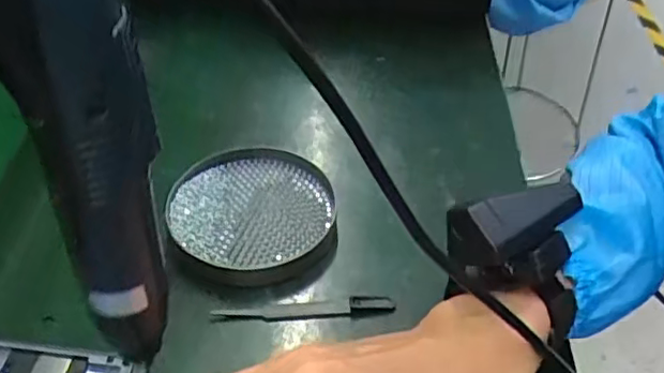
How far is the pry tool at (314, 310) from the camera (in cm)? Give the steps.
Edges: (214, 318), (394, 302)
Actual size across the line of sight ≈ 11.2 cm
Apparent size = √((394 - 214)² + (318 - 302)²) = 181 px
Focal length ≈ 660 px
Distance from the camera = focal length × actual size / apparent size = 660 × 11.2 / 181 = 40.8 cm
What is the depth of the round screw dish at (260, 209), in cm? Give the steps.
Edges: (163, 216), (336, 216)
Actual size across the line of sight ≈ 11.8 cm
Apparent size = 336 - 163 = 173 px
Distance from the camera = focal length × actual size / apparent size = 660 × 11.8 / 173 = 45.0 cm
